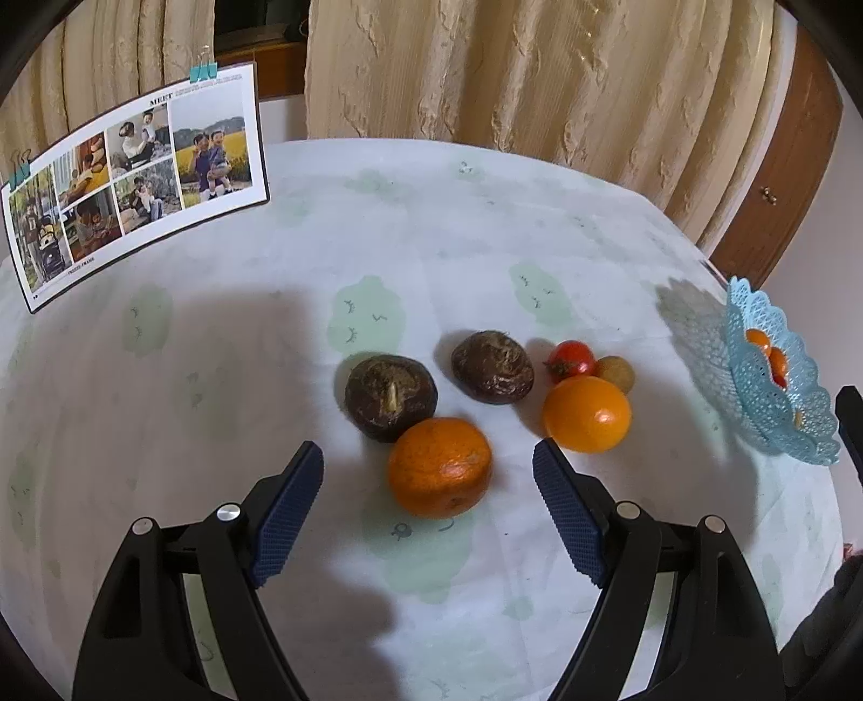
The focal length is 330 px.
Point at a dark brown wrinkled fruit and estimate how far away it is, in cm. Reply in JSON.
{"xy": [390, 396], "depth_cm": 12.8}
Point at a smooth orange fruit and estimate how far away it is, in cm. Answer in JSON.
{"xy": [586, 413], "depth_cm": 12.9}
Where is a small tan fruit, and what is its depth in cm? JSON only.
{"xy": [615, 372], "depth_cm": 15.8}
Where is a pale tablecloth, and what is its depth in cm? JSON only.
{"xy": [377, 227], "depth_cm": 24.1}
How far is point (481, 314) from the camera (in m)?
0.197
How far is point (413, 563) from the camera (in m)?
0.110
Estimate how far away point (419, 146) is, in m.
0.327
